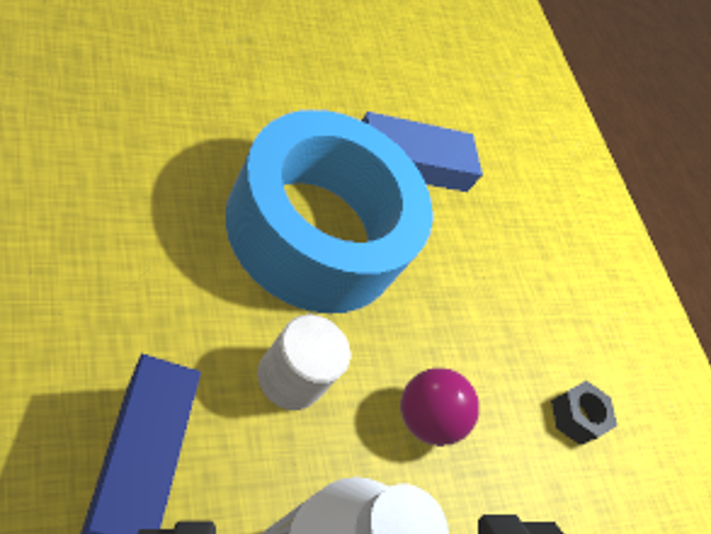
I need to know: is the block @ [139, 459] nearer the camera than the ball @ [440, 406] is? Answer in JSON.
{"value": true}

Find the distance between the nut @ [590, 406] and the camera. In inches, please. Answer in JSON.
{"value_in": 19}

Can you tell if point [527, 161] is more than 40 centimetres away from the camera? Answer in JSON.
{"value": true}

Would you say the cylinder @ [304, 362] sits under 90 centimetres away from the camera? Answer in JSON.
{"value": true}

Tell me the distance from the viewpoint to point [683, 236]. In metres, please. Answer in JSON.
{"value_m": 1.95}

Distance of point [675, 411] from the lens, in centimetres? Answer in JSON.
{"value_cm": 52}

